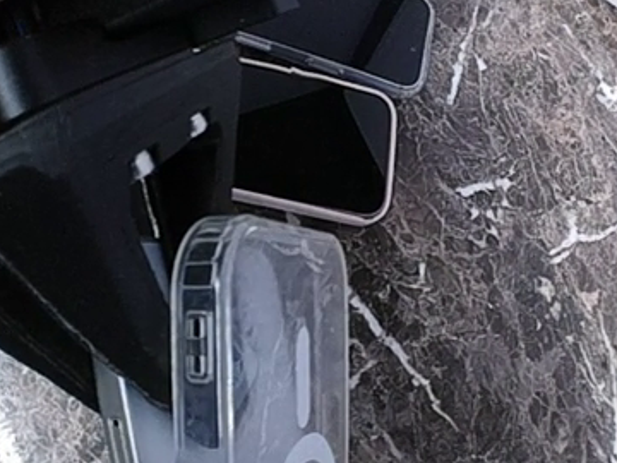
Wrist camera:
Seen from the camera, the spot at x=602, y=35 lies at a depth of 391 millimeters.
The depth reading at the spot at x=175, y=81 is 90 millimeters.
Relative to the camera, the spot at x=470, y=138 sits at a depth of 336 millimeters.
